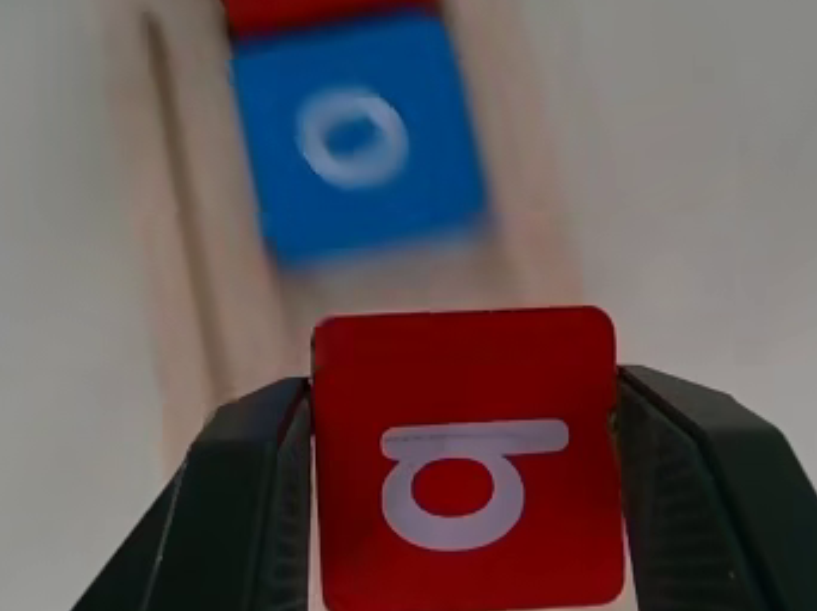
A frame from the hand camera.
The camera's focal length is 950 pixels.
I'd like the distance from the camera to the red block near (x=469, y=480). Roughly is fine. 10cm
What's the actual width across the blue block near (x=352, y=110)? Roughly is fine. 3cm
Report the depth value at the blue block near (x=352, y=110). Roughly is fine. 14cm
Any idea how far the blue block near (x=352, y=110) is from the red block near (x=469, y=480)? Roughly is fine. 6cm
